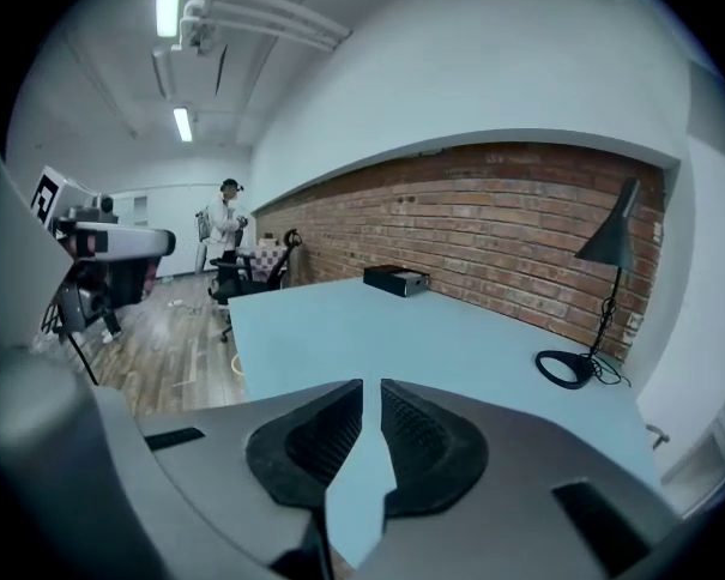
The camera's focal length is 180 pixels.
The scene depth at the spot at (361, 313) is 0.579 m.
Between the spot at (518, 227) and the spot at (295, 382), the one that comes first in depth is the spot at (295, 382).
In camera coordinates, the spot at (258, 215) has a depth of 3.647 m.
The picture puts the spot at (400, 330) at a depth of 0.494 m.
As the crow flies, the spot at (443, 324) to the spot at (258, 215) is 4.455 m.
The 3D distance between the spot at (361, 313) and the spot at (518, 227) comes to 0.656 m.
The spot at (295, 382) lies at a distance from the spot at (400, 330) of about 0.309 m.
